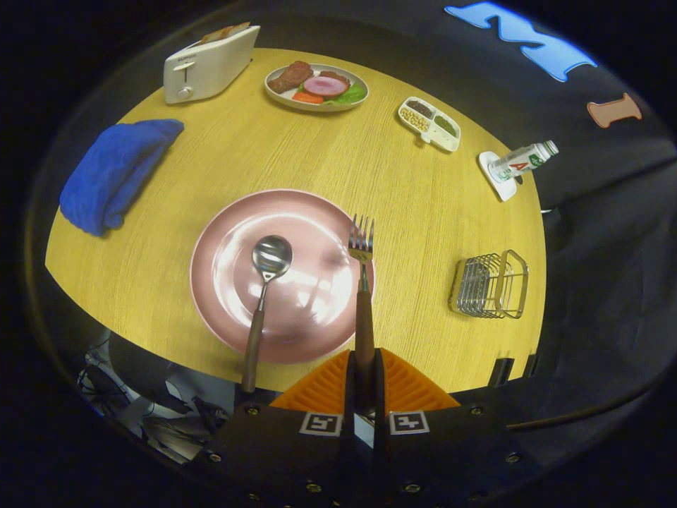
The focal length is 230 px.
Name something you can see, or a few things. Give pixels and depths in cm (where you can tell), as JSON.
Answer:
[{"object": "wire cutlery holder", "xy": [491, 284]}, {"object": "spoon", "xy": [264, 296], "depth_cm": 23.9}, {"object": "small bottle", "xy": [523, 160], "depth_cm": 36.3}, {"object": "white divided tray", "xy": [429, 123], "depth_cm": 41.6}, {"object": "fork", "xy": [362, 282]}, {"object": "pink plate", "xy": [228, 282], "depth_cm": 23.6}]

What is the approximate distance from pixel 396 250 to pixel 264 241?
0.182 meters

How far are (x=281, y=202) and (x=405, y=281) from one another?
0.205m

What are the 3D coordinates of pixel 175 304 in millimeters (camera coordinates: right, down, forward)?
(-191, 63, 214)

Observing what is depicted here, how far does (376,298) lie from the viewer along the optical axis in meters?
0.295

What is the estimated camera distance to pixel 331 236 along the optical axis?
28.2 centimetres

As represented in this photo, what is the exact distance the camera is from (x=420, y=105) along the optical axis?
0.435 m

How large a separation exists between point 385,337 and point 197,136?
0.443 m

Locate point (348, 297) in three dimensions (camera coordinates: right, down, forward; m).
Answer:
(0.011, 0.059, 0.270)

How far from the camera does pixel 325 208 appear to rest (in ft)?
0.894

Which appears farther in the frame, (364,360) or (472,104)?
(472,104)

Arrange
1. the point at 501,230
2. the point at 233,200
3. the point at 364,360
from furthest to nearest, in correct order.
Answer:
the point at 501,230
the point at 233,200
the point at 364,360

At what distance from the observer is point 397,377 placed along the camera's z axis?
98mm

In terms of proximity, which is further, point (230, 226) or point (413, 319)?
point (413, 319)

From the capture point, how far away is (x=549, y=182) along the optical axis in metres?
0.583

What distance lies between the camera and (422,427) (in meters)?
0.052

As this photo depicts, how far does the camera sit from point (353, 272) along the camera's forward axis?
0.279 metres

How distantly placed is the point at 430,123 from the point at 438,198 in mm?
232
